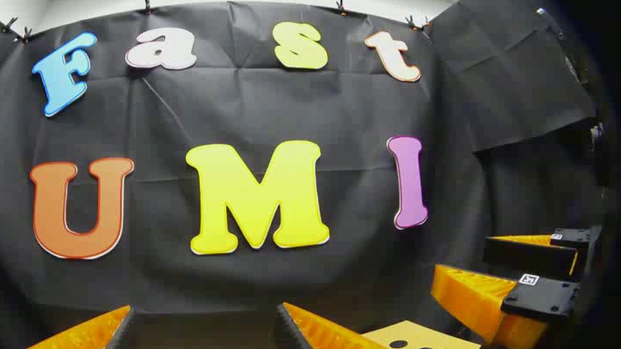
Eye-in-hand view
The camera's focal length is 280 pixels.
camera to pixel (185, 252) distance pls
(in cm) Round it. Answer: 56
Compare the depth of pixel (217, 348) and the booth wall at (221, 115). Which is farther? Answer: booth wall at (221, 115)
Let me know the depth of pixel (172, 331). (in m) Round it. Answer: 0.49
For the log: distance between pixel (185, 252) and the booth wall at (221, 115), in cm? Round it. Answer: 41
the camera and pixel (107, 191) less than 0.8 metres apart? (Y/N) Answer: Y
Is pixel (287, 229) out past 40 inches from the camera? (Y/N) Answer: N
